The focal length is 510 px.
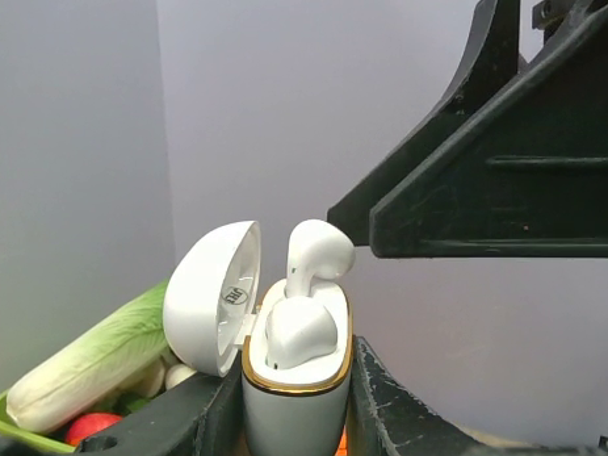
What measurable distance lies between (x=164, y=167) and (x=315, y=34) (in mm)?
355

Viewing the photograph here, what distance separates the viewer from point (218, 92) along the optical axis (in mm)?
850

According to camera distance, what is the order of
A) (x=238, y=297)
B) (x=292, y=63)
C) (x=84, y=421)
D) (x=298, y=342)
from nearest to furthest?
(x=298, y=342) < (x=238, y=297) < (x=84, y=421) < (x=292, y=63)

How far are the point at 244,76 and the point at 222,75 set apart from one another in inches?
1.67

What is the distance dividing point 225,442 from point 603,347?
0.69 m

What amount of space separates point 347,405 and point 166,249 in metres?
0.87

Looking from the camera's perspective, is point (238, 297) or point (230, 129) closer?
point (238, 297)

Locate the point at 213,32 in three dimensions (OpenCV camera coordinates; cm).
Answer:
(-14.1, -30.5, 83.2)

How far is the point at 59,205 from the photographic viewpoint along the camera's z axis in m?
0.75

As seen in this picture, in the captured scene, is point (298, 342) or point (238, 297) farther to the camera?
point (238, 297)

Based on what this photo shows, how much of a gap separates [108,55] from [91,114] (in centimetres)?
9.7

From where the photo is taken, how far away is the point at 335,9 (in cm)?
72.8

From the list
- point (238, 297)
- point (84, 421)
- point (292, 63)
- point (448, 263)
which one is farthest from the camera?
point (292, 63)

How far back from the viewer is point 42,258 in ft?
2.39

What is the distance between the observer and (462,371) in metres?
0.73

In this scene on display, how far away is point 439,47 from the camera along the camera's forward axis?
67.0 centimetres

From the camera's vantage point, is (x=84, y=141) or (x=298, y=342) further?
(x=84, y=141)

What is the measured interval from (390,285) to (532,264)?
20.4 centimetres

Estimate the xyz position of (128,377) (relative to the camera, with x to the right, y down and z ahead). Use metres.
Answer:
(-0.220, 0.188, 0.637)

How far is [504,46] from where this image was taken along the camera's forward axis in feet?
0.65

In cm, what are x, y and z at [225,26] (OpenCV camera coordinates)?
(-12.1, -30.9, 82.1)

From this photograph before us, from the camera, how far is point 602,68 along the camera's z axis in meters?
0.13

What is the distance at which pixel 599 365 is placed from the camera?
0.64 m
